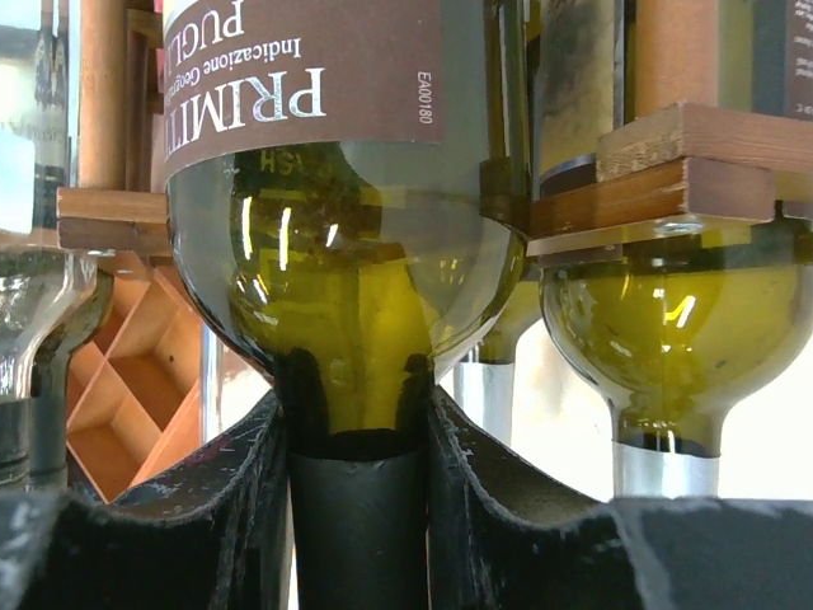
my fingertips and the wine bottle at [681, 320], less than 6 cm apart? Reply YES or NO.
NO
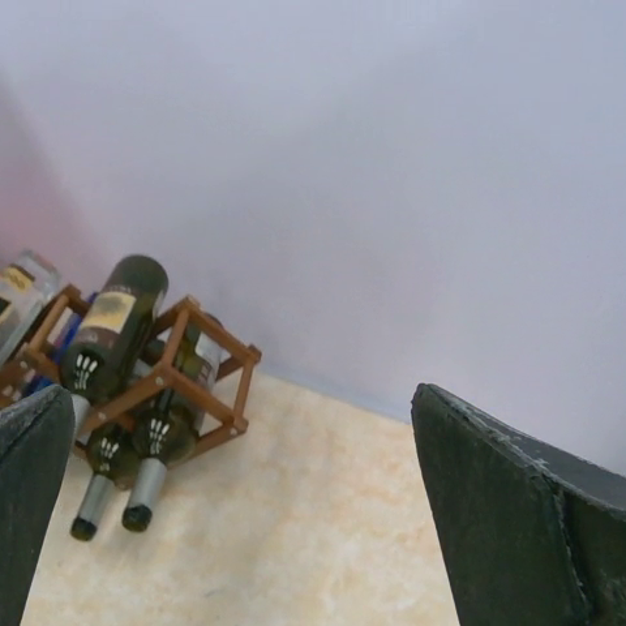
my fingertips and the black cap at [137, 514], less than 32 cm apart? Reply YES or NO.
NO
